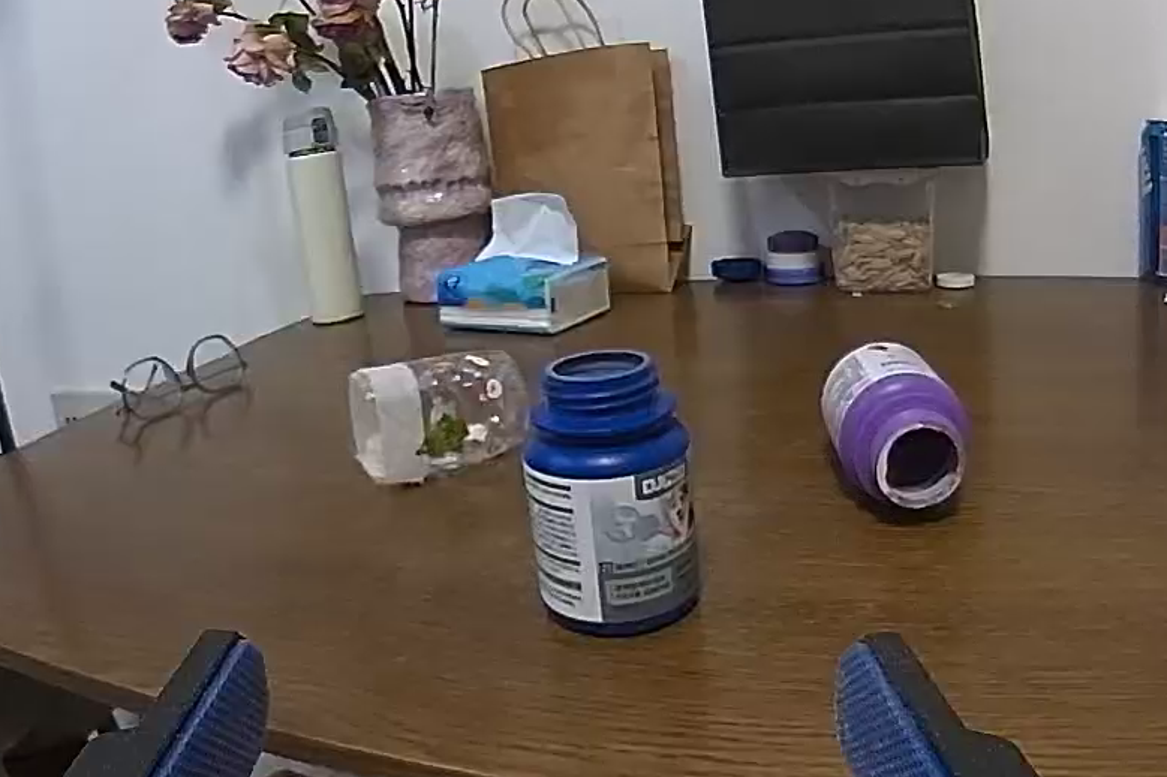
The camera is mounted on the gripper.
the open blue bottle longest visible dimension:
108 millimeters.
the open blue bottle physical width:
60 millimeters.
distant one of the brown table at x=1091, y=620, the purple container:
The purple container.
